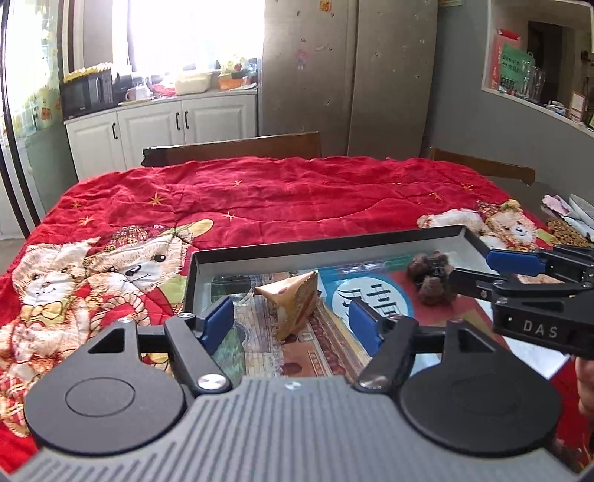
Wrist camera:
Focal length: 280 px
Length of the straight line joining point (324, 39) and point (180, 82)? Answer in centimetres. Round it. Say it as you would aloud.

ninety-six centimetres

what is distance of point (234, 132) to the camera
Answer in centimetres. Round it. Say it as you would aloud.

one hundred sixty centimetres

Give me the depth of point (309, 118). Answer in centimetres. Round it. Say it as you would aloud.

one hundred twenty-eight centimetres

